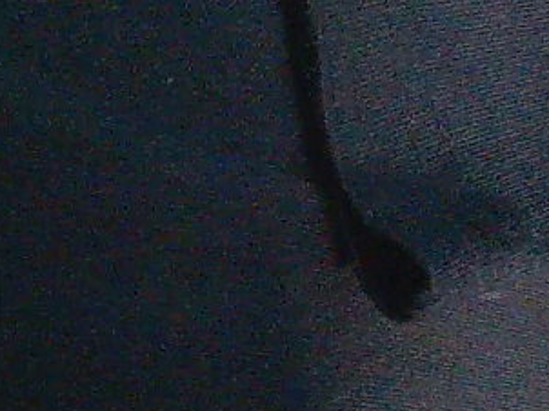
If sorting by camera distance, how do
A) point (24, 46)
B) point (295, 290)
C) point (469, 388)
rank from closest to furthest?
point (24, 46) → point (295, 290) → point (469, 388)

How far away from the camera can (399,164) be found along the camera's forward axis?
0.407 feet

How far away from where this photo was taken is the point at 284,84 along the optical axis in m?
0.111

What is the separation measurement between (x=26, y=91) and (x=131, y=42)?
0.054 ft

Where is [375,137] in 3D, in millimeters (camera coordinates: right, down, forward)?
(16, -11, 121)

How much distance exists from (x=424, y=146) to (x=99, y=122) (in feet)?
0.193

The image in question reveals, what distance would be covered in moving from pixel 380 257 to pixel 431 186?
16mm

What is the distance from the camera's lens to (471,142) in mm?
133

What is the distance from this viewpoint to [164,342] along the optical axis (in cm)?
10.1

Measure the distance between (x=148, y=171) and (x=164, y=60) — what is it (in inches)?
0.62

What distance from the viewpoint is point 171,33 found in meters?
0.101

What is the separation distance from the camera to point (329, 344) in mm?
118

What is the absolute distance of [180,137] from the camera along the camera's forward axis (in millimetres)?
102

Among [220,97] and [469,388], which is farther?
[469,388]

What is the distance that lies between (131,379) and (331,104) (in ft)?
0.175

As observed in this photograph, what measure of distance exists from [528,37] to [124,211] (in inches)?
3.42

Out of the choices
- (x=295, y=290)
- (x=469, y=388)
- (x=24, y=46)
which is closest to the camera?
(x=24, y=46)

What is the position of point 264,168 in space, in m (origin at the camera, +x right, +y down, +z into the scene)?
(-0.002, -0.006, 0.110)

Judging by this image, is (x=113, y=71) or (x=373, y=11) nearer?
(x=113, y=71)

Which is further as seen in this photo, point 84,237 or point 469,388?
point 469,388

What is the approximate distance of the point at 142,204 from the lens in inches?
3.88

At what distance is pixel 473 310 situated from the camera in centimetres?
13.5

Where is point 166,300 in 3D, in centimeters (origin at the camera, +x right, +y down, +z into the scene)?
(-1.6, 1.4, 10.1)
